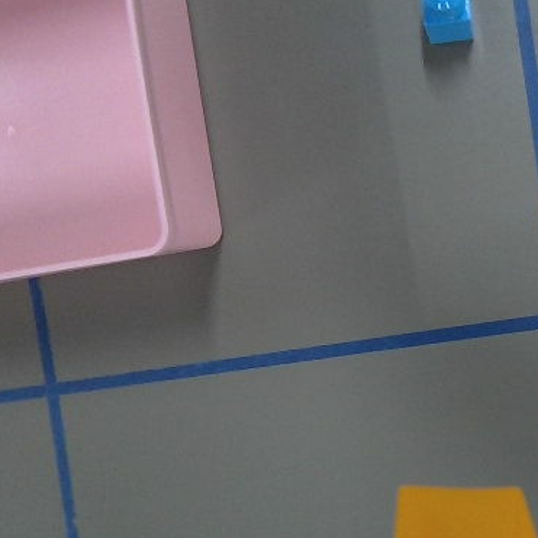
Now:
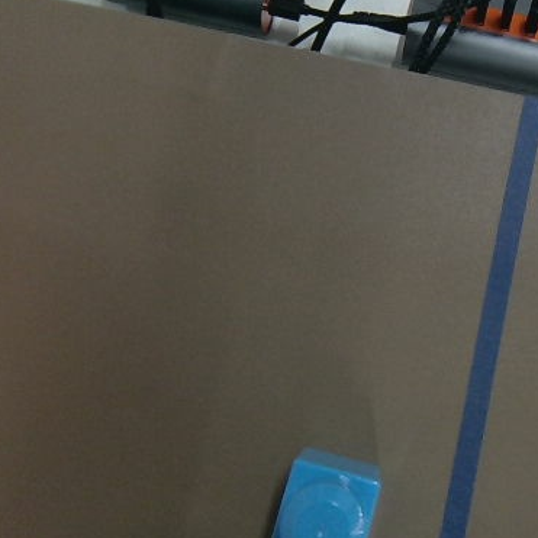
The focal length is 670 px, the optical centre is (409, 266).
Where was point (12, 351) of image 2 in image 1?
[261, 16]
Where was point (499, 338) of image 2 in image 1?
out of view
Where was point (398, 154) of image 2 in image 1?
out of view
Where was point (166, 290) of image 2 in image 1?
out of view
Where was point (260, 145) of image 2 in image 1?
out of view
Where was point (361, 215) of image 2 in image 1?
out of view
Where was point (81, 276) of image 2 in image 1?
out of view
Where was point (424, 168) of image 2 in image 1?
out of view
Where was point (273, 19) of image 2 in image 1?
out of view
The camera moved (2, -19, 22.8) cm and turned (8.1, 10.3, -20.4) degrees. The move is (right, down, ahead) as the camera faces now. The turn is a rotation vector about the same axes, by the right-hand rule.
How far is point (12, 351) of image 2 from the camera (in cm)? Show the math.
Same point in image 1: (261, 16)
Lens distortion: small
With the camera's turn undone = (261, 16) rotated by (-8.1, -10.3, 20.4) degrees = (223, 53)
Parallax in y = 53 - 351 = -298 px
Pixels from centre = 53 - 266 = -213 px
Depth = (focal length * move down - pixels from centre * move ahead) / parallax = (670 * (-19) - (-213) * 22.8) / (-298) = (-12730 - (-4856.4)) / (-298) = -7873.6 / (-298) = 26.4 cm
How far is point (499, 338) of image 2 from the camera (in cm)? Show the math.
Same point in image 1: out of view, so can't triangulate
Depth by eye ~ 28.0 cm
